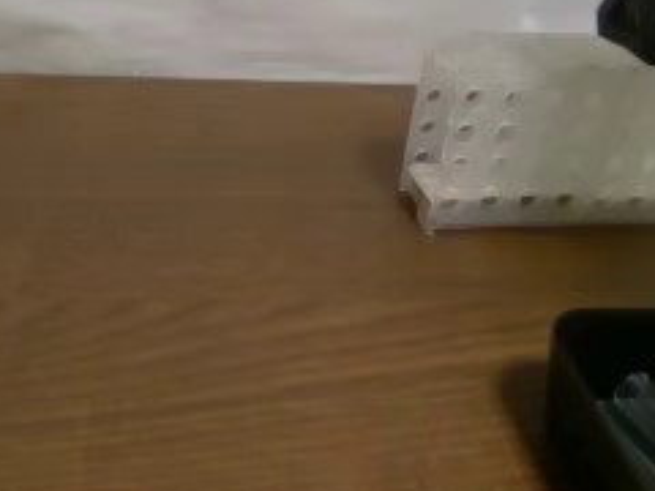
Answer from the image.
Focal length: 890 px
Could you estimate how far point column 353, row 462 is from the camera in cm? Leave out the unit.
34.4
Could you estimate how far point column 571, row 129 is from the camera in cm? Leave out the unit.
47.5
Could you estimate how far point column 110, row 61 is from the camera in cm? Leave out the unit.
60.6
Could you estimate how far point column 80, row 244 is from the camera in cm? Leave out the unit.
43.9
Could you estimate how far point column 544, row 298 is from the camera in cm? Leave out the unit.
45.4
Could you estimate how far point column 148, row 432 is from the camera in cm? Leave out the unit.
34.1
